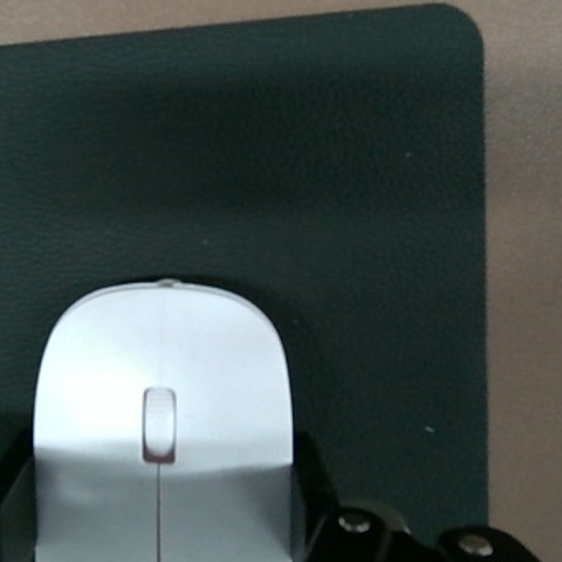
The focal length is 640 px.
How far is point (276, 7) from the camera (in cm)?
14.2
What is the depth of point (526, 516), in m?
0.165
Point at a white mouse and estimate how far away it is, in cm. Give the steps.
Location: (164, 399)
Opposite edges: (37, 456), (291, 456)
Apparent span = 291 - 37 = 254 px
Physical span ≈ 5.4 cm
Depth = focal length · physical span / apparent span = 640 · 5.4 / 254 = 13.6 cm
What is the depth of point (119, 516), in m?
0.134
